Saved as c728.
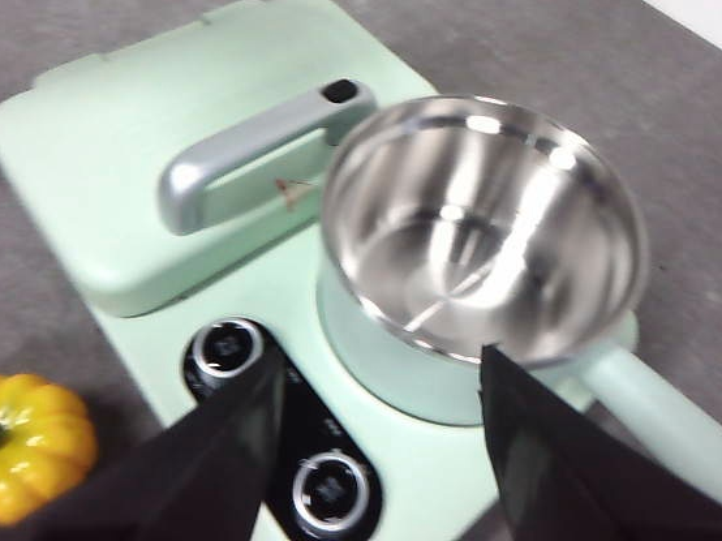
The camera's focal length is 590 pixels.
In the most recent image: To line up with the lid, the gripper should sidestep left.
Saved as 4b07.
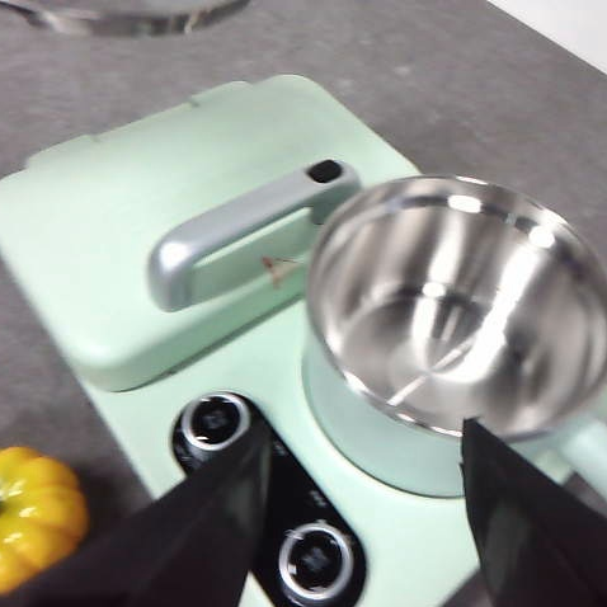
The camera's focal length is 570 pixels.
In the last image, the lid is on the left.
